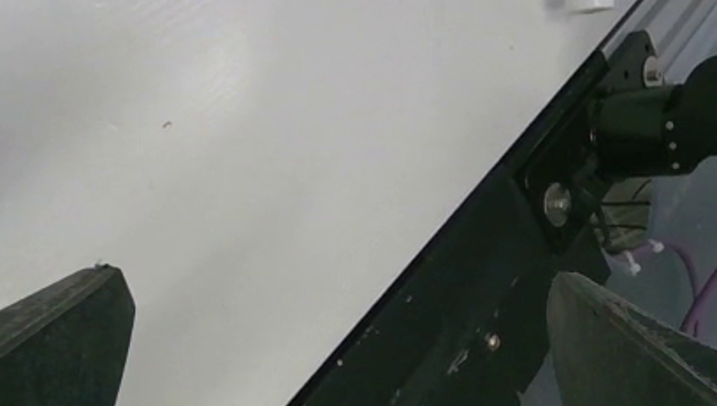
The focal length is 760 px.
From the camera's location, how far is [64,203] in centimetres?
30.2

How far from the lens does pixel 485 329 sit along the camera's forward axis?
470mm

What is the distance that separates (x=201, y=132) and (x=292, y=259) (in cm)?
7.8

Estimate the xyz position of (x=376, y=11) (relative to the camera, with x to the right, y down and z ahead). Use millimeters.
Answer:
(10, -104, 413)

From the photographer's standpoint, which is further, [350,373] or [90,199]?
[350,373]

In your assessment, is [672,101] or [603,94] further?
[603,94]

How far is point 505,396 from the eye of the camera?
48.2cm

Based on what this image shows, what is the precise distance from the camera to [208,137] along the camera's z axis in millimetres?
345

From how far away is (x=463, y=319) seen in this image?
17.97 inches

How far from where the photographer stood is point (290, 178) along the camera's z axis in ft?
1.230

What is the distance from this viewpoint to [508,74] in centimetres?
48.8

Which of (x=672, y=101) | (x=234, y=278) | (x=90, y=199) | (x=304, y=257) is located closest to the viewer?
(x=90, y=199)

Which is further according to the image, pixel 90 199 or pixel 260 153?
pixel 260 153

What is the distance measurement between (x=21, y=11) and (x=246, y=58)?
0.102 m

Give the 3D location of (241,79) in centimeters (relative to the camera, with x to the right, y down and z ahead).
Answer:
(-5.5, -5.7, 35.6)

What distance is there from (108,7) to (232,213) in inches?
4.11

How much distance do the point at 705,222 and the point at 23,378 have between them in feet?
2.209

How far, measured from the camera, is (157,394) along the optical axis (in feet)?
1.078

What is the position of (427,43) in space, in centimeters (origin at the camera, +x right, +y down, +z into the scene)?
(4.0, -9.2, 43.8)

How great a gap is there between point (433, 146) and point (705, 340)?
0.389 meters

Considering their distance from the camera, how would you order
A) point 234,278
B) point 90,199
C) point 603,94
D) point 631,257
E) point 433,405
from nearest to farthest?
point 90,199 → point 234,278 → point 433,405 → point 603,94 → point 631,257

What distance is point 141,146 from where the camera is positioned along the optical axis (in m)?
0.323

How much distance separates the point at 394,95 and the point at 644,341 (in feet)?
1.080
